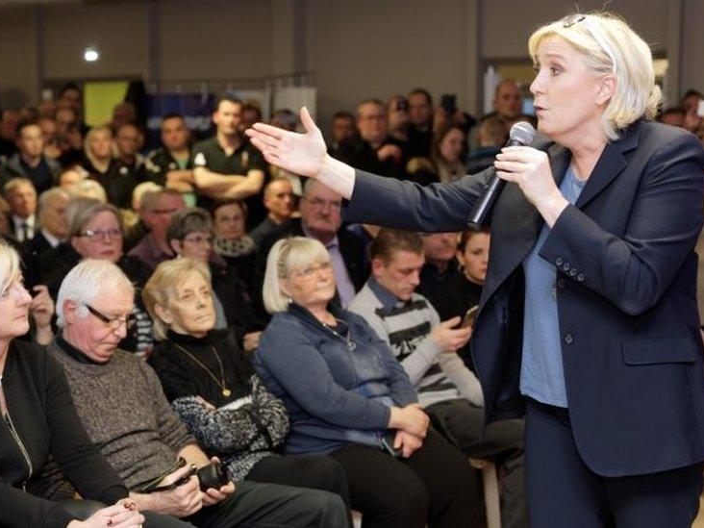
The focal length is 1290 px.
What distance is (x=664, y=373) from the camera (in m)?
2.16

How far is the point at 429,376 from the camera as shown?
4.67 m

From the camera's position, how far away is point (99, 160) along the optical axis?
766 cm

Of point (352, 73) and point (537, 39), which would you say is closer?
point (537, 39)

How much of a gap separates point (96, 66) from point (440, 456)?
914 cm

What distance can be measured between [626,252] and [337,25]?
30.2ft

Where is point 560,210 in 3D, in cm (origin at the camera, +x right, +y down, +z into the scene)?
(34, -9, 212)

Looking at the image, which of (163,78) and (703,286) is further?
(163,78)

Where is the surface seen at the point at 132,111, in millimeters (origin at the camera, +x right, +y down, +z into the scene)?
(-1640, -1142, 9545)

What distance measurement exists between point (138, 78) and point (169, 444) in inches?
353

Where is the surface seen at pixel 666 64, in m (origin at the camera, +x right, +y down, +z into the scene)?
(2.36, -1.49, 9.70)

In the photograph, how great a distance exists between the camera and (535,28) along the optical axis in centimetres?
1006

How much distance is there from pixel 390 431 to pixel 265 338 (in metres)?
0.51

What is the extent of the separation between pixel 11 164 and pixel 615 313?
613cm

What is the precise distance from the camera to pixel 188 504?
10.9 ft

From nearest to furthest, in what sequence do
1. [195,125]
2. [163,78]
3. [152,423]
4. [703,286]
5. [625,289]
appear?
[625,289], [152,423], [703,286], [195,125], [163,78]

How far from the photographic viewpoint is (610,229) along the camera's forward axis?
2189 millimetres

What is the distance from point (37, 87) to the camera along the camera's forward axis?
12794 mm

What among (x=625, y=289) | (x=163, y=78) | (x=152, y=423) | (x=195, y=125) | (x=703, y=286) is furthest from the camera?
(x=163, y=78)

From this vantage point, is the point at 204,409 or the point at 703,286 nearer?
the point at 204,409

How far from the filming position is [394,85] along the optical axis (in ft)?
35.8

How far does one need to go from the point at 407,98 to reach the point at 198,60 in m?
3.18

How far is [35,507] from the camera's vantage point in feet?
9.25
